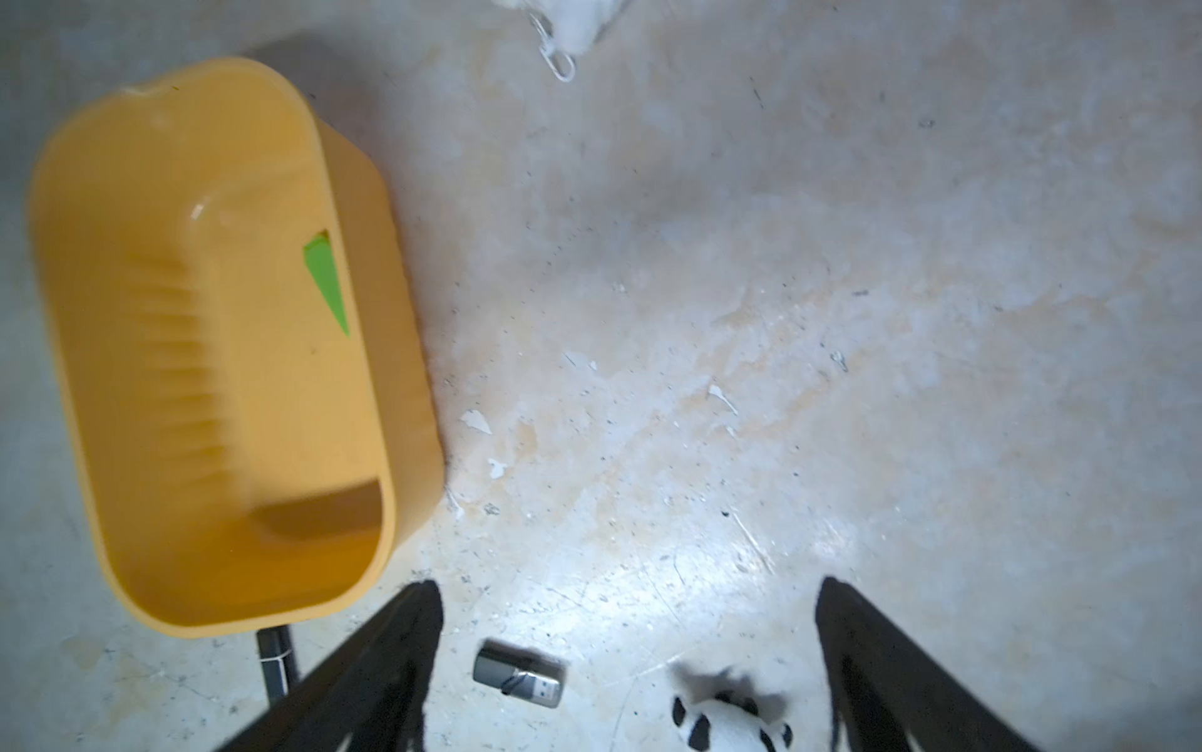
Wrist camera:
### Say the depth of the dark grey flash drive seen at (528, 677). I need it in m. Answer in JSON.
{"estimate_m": 0.247}

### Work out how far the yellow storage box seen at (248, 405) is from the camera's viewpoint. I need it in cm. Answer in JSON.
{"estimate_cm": 27.0}

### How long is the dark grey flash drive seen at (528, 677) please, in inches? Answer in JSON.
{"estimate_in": 2.1}

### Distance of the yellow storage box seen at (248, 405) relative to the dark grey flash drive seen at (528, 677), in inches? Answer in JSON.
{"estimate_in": 9.3}

